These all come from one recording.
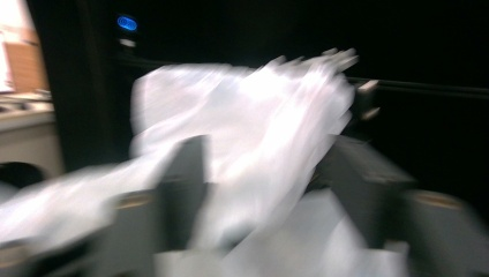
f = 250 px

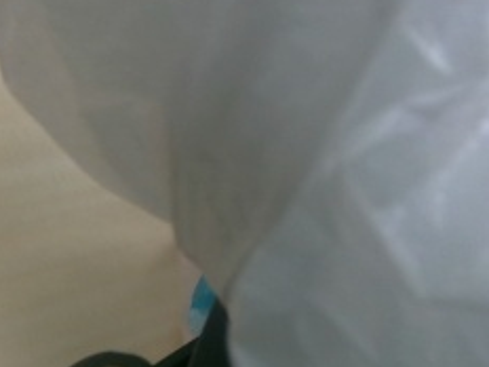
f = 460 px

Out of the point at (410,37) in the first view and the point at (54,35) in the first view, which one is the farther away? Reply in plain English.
The point at (54,35) in the first view is deeper.

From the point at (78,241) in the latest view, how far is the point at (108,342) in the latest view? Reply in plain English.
Estimated: 0.04m.

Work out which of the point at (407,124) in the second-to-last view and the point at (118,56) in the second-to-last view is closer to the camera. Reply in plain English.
Closer: the point at (407,124) in the second-to-last view

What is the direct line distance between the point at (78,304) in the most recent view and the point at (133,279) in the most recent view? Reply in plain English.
It comes to 0.02m.

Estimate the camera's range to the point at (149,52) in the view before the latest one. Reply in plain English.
Approximately 1.37m.

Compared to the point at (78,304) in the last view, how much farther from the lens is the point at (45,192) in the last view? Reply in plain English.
Close to 0.02m.

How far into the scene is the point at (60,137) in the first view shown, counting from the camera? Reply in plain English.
Maybe 1.39m.

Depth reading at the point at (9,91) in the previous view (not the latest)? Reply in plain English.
I'd estimate 1.57m.

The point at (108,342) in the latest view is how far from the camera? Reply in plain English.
Maybe 0.15m.

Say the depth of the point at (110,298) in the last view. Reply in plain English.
0.16m, roughly.

